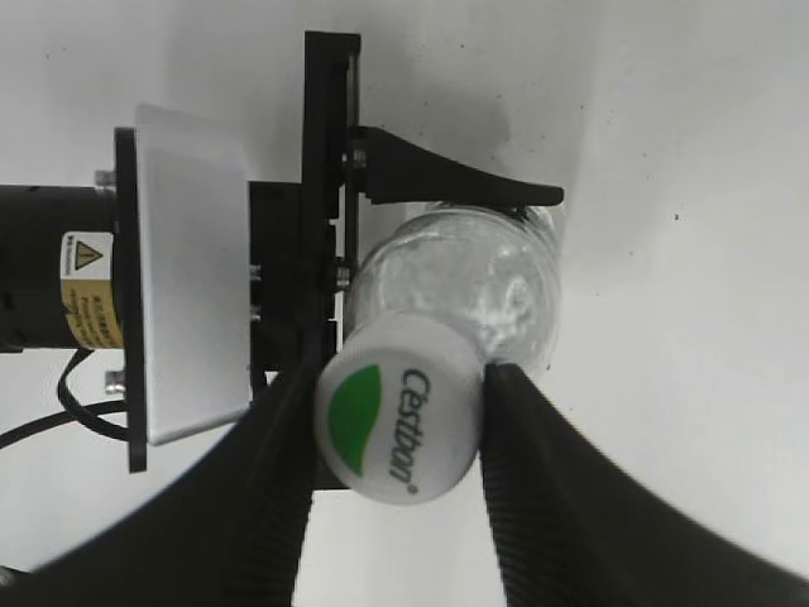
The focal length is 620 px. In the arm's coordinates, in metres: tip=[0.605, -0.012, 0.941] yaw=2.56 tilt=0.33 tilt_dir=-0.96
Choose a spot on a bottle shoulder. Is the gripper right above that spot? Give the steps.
Bottle shoulder: at (468, 271)
Where the gripper would land: (401, 410)
Error right in the picture ≈ 0.002 m
Error up in the picture ≈ 0.012 m
Picture right, in the arm's axes = (cos(yaw), sin(yaw)) = (cos(2.56), sin(2.56)) = (-0.836, 0.549)
Picture up, in the arm's axes = (-sin(yaw), cos(yaw)) = (-0.549, -0.836)
Move = error right · picture right + error up · picture up = 0.002 · (-0.836, 0.549) + 0.012 · (-0.549, -0.836) = (-0.008, -0.009) m
Goal = tip + move = (0.605, -0.012) + (-0.008, -0.009) = (0.597, -0.021) m
Distance to move = √((-0.008)² + (-0.009)²) = 0.012 m
Lined up (within 0.02 m)? 0.012 < 0.02, so yes
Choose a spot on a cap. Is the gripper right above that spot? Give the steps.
Cap: at (398, 424)
Where the gripper would land: (401, 410)
Error right in the picture ≈ 0.004 m
Error up in the picture ≈ 0.004 m
Picture right, in the arm's axes = (cos(yaw), sin(yaw)) = (cos(2.56), sin(2.56)) = (-0.836, 0.549)
Picture up, in the arm's axes = (-sin(yaw), cos(yaw)) = (-0.549, -0.836)
Move = error right · picture right + error up · picture up = 0.004 · (-0.836, 0.549) + 0.004 · (-0.549, -0.836) = (-0.006, -0.001) m
Goal = tip + move = (0.605, -0.012) + (-0.006, -0.001) = (0.599, -0.013) m
Distance to move = √((-0.006)² + (-0.001)²) = 0.006 m
Lined up (within 0.02 m)? 0.006 < 0.02, so yes
